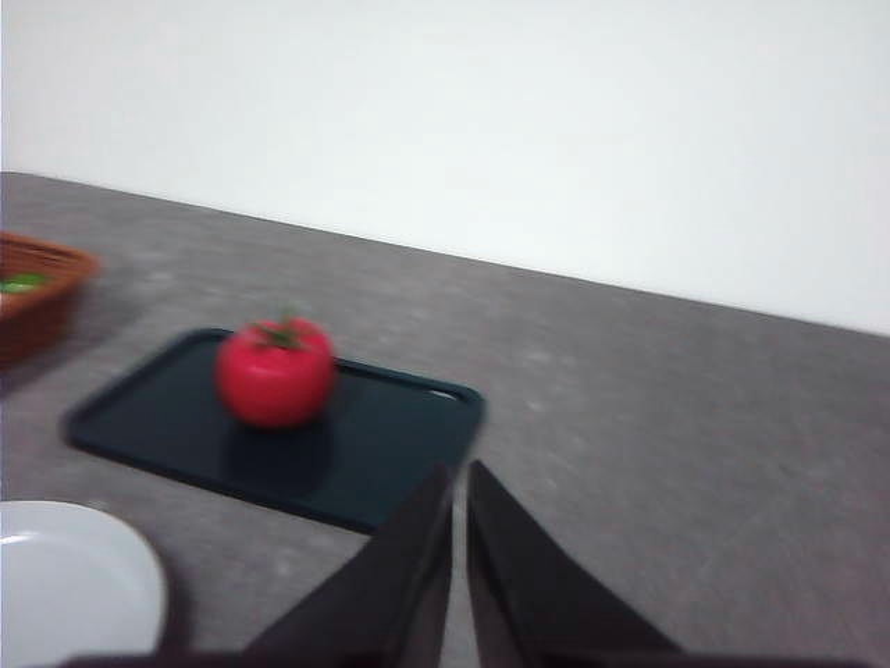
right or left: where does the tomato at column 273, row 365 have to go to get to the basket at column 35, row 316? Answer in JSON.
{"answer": "left"}

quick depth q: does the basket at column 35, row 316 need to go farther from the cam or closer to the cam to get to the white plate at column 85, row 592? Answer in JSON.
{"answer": "closer"}

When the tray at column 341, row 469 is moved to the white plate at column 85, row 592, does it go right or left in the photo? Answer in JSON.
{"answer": "left"}

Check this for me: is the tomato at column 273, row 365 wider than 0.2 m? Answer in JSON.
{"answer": false}

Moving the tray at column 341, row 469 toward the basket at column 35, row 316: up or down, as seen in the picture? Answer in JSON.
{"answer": "up"}

